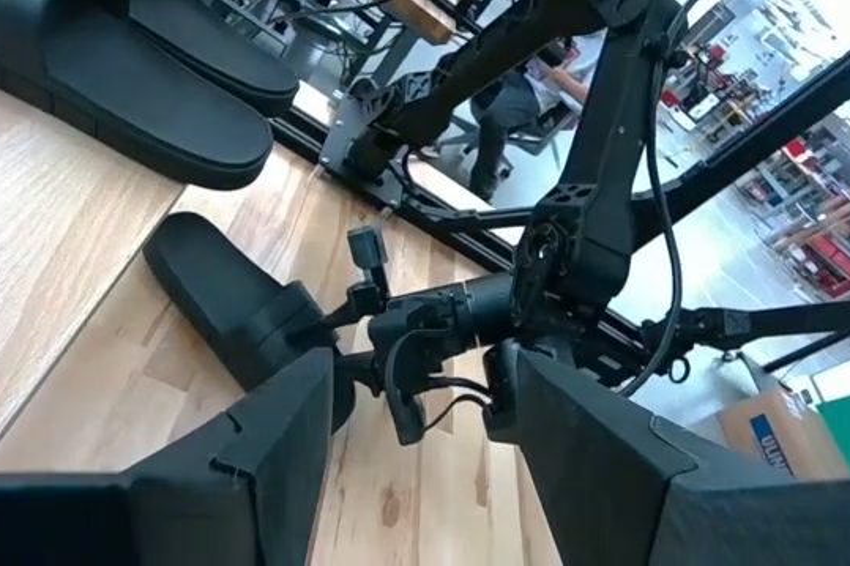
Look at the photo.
alignment move for the black slide at (59, 51)? -> Just 19.4 centimetres to the left and 8.3 centimetres up.
